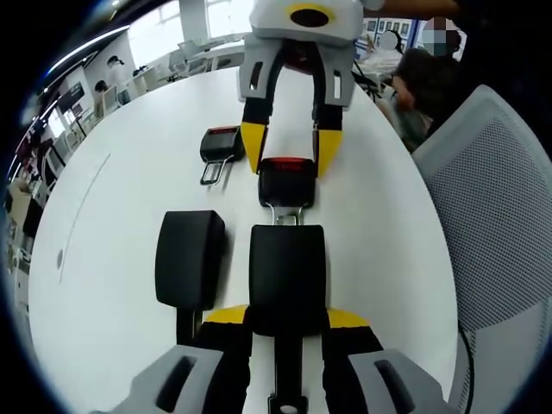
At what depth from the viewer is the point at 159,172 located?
0.645ft

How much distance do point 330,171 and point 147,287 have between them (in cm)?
22.5

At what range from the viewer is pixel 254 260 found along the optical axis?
117 millimetres

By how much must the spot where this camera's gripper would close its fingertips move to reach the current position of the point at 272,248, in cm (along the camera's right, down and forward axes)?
(-1.2, -4.0, 0.3)

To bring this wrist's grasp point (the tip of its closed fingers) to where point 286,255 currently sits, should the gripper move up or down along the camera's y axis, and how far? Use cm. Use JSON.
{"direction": "up", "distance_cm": 3.6}

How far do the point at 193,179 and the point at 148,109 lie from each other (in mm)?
387

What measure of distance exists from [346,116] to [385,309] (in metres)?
0.279

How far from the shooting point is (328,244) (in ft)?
0.498

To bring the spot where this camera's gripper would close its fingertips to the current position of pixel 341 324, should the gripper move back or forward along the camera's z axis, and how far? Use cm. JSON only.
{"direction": "back", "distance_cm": 3.1}

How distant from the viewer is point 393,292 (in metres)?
0.130

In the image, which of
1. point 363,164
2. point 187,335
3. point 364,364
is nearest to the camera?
point 364,364

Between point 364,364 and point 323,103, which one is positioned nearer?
point 364,364

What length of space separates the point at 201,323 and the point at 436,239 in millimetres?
246

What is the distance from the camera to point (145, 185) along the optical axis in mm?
188

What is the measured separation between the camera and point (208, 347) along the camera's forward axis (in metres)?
0.061

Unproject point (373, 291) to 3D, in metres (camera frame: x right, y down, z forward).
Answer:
(0.074, 0.059, 0.131)

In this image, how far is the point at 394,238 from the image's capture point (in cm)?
15.3

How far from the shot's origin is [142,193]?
0.594 ft

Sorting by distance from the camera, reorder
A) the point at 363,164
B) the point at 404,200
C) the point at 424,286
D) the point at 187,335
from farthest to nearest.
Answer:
the point at 363,164 → the point at 404,200 → the point at 424,286 → the point at 187,335

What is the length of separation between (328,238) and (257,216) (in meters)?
0.066

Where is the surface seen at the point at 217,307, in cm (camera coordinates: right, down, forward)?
(-5.3, 6.9, 12.6)

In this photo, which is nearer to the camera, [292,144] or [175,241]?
[175,241]

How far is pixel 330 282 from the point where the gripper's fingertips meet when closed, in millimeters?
41

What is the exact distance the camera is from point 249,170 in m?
0.191

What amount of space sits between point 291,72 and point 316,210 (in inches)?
17.76

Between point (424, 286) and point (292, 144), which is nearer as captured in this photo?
point (424, 286)

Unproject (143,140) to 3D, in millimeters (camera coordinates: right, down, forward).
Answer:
(-264, -151, 242)
